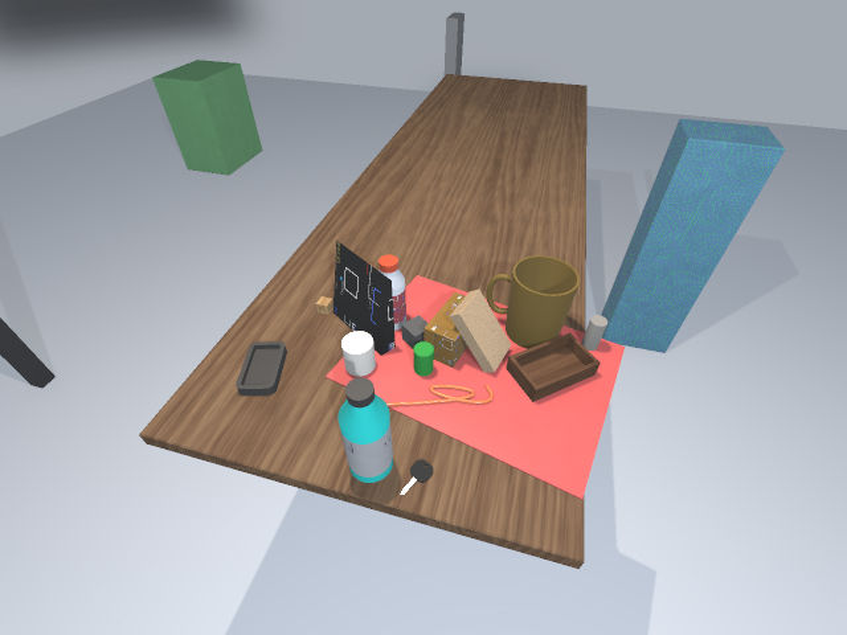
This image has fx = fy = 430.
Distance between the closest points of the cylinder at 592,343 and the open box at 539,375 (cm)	2
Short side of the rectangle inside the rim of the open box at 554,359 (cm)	6
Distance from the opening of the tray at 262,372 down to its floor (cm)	1
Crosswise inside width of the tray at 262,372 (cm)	4
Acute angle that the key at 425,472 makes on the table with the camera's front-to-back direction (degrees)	39
